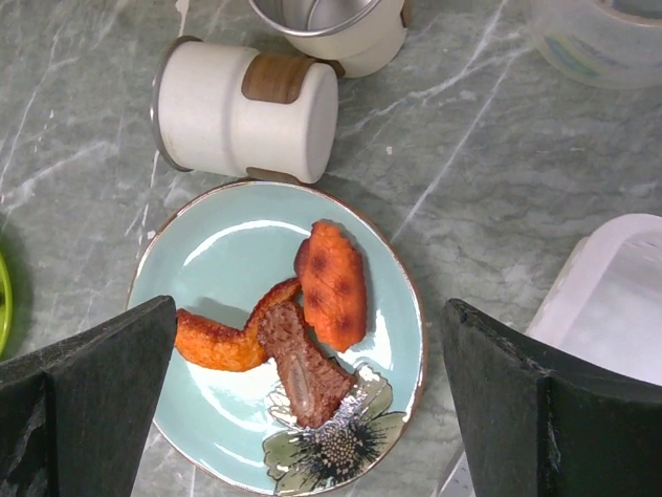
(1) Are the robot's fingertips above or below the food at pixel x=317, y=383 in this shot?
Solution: above
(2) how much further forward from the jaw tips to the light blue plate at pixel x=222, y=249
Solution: 111 millimeters
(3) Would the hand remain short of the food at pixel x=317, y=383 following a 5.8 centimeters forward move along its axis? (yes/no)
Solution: no
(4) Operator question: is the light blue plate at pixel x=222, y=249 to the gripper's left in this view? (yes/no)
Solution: yes
